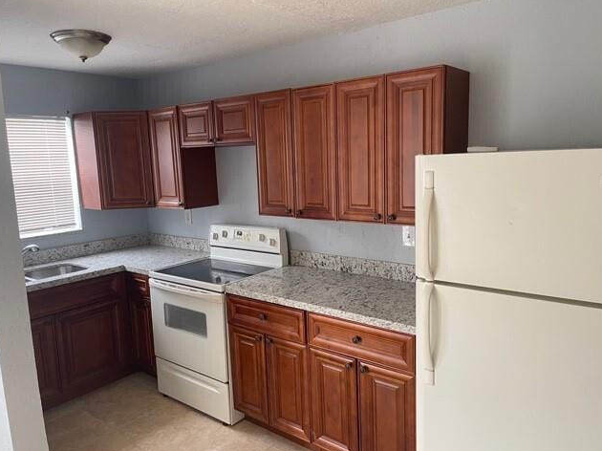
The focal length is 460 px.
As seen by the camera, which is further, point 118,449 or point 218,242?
point 218,242

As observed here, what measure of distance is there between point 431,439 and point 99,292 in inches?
97.8

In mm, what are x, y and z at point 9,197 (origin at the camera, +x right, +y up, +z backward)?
(-1422, 137, -2218)

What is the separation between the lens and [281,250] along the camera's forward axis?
3146mm

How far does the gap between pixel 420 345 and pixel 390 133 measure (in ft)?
3.50

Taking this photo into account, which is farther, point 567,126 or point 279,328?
point 279,328

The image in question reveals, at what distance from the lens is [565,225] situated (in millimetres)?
1490

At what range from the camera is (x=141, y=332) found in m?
3.45

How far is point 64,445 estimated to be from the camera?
2.75 meters

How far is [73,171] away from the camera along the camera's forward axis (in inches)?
147

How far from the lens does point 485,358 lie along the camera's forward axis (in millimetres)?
1708

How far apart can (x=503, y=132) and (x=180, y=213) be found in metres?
2.69

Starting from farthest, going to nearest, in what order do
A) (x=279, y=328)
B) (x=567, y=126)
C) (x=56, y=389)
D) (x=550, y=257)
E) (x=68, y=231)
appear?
(x=68, y=231), (x=56, y=389), (x=279, y=328), (x=567, y=126), (x=550, y=257)

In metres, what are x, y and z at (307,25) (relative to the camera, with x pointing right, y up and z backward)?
(0.03, 1.12, -2.56)

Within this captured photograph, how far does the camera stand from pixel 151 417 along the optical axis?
3.00 m

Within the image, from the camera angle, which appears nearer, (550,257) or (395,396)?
(550,257)

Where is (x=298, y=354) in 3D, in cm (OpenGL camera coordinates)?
(-1, -70, -248)

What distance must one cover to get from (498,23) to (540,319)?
1.48m

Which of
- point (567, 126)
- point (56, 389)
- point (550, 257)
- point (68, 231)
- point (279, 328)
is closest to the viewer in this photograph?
point (550, 257)

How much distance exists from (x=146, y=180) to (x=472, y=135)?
2.48m

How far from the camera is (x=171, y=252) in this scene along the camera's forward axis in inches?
151

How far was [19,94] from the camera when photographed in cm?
336

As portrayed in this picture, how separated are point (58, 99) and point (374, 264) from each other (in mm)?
2768
